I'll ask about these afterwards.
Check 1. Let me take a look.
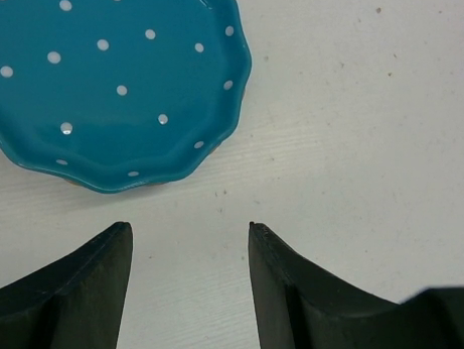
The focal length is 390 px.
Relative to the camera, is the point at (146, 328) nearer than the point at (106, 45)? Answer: Nope
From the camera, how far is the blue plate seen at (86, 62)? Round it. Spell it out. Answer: Twenty-five centimetres
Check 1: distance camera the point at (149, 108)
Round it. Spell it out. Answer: Twenty-six centimetres
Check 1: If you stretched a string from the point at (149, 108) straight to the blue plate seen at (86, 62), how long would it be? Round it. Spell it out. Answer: Five centimetres
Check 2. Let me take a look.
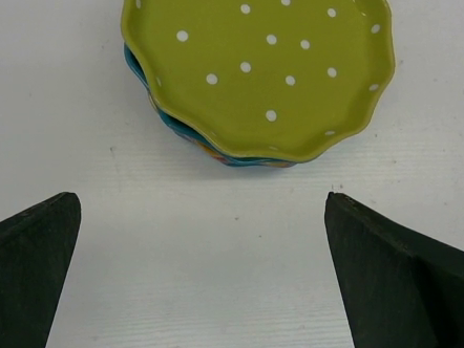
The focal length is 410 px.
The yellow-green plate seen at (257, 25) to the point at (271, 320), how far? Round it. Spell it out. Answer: Twenty-three centimetres
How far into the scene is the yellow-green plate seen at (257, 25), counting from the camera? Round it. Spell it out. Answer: Twenty-eight centimetres
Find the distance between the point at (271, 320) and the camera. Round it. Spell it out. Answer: Thirty-five centimetres
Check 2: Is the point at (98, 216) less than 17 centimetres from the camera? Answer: Nope
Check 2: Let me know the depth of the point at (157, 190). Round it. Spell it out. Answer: Thirty-five centimetres
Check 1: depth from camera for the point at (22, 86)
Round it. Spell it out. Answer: Twenty-three centimetres
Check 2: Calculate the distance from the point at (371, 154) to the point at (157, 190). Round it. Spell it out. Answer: Nineteen centimetres
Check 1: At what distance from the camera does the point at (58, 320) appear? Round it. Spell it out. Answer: Seven centimetres
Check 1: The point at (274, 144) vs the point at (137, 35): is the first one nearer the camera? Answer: Nope
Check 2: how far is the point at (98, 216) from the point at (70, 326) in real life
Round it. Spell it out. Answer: Nine centimetres
